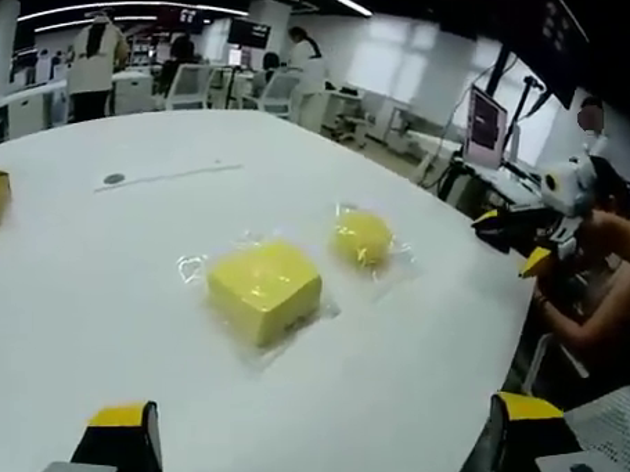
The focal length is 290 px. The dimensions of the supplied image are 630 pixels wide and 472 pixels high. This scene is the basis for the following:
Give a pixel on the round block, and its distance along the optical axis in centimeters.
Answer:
[362, 236], 36.5 centimeters

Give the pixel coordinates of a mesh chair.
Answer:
[612,449]

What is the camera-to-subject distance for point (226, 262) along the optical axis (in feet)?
0.854

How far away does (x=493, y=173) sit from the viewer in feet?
2.653

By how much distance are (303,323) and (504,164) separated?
1.635m

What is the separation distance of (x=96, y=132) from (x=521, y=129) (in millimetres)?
4749

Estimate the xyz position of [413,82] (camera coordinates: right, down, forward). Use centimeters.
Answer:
(161.4, -264.5, 428.4)

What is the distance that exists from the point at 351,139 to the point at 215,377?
475.1 cm

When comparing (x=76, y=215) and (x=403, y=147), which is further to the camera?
(x=403, y=147)

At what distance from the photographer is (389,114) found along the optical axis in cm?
456.9

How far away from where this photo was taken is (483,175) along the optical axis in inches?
27.86

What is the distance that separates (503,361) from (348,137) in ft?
15.346

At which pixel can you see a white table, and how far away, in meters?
(85, 295), 0.220 meters

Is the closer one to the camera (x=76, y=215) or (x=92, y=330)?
(x=92, y=330)

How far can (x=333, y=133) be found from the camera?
4.668 m

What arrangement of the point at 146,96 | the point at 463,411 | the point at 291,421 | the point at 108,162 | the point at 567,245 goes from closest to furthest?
the point at 291,421 < the point at 463,411 < the point at 567,245 < the point at 108,162 < the point at 146,96

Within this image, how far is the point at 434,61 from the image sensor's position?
3955mm

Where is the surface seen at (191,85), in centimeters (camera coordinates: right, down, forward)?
(-111.8, -139.8, 225.3)

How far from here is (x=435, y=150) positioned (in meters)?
1.965

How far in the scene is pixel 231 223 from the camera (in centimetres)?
38.8

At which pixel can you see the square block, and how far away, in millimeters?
(263,289), 241 millimeters
